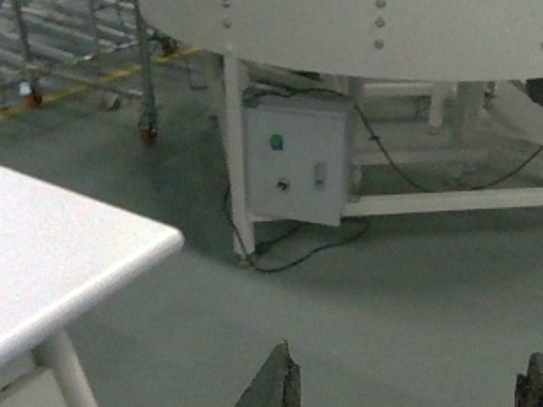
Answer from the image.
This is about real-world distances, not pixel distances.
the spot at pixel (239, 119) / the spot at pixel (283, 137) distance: 0.4 ft.
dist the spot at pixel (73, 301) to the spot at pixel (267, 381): 1.9 ft.
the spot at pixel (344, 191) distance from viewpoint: 6.1 ft.
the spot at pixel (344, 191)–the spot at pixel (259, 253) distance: 1.2 ft.
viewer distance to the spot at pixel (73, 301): 2.1 ft.
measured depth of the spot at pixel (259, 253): 6.8 ft.
